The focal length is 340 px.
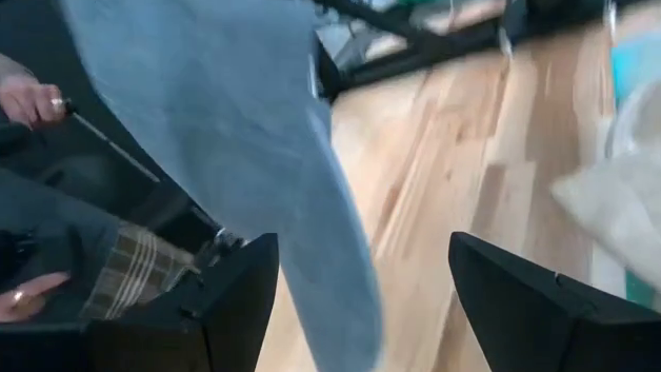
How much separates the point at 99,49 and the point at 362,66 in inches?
22.20

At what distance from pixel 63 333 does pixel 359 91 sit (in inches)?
25.95

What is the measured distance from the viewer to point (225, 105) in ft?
0.451

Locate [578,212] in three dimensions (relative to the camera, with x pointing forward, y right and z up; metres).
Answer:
(0.255, 0.188, -0.020)

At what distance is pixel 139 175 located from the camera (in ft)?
5.767

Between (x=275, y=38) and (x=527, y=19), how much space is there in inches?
17.54

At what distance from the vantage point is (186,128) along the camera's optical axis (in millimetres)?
139

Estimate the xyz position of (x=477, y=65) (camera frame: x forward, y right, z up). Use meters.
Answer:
(0.482, 0.209, 0.170)

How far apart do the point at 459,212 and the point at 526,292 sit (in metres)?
0.266

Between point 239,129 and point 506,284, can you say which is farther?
point 239,129

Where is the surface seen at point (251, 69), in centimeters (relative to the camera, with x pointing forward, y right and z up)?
(13.4, -3.1, 4.5)

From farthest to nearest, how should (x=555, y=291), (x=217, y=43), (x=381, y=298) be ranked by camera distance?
1. (x=381, y=298)
2. (x=217, y=43)
3. (x=555, y=291)

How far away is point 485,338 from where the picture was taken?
0.281ft

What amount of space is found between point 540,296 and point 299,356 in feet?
0.962

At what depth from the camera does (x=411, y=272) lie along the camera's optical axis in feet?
1.012

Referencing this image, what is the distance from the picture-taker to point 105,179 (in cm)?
160.6

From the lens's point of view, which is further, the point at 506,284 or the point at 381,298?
the point at 381,298

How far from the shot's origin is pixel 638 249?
21.6 cm

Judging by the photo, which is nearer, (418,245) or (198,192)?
(198,192)

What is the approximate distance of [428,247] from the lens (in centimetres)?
31.6

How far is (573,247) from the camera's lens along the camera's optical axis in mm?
242

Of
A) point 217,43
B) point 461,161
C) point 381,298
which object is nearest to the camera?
point 217,43

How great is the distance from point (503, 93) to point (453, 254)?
371 mm
